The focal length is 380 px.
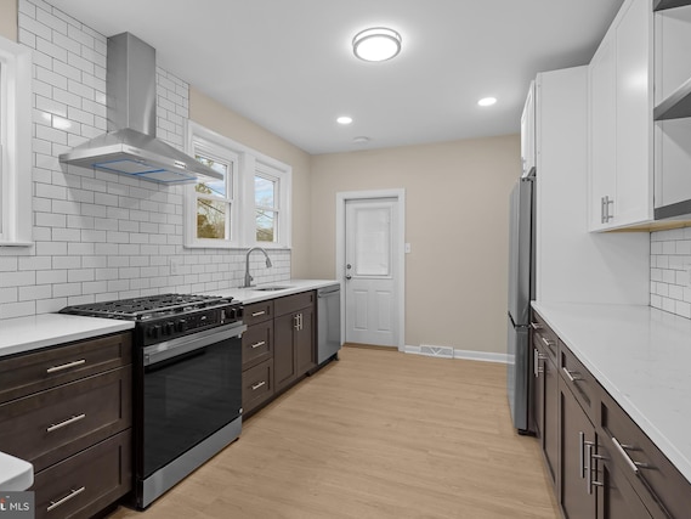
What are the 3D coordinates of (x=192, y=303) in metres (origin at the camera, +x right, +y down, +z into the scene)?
(-0.95, 0.27, 2.34)

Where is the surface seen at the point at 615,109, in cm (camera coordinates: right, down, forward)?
(141, -78, 201)

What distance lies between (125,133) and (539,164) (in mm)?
2702

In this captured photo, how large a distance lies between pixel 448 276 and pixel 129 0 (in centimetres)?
398

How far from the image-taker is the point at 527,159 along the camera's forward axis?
297 cm

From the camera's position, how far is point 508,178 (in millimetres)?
4472

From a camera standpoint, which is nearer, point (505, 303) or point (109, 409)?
point (109, 409)

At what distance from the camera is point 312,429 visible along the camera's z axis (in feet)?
9.13

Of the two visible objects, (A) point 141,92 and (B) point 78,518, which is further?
(A) point 141,92

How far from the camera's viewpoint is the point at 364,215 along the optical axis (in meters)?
5.27

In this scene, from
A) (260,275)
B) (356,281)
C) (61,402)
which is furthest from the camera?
(356,281)

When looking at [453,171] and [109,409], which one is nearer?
[109,409]

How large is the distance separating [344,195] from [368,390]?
2.71m

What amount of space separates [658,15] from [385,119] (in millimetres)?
2611

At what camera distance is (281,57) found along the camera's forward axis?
8.99ft

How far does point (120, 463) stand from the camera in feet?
6.07

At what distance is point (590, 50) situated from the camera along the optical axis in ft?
8.54

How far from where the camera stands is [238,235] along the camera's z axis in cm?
378

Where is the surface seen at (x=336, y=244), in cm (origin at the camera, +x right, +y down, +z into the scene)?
(-12, -20, 526)

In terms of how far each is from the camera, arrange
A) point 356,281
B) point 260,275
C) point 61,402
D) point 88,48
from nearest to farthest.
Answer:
point 61,402 → point 88,48 → point 260,275 → point 356,281

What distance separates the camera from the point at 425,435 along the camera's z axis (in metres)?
2.70

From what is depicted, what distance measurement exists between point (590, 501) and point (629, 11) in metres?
2.11

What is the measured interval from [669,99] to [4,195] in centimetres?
303
